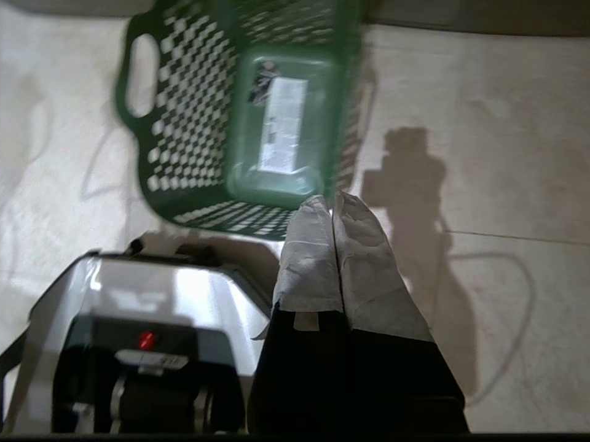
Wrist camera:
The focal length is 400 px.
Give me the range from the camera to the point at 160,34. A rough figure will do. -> ~53 centimetres
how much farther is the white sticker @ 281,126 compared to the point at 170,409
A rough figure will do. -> ~17 centimetres
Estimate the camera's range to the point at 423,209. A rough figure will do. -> ~78 centimetres
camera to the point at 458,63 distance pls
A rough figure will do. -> ~76 centimetres
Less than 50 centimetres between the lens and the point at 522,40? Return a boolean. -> False
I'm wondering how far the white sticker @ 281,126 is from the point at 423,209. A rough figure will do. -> ~33 centimetres
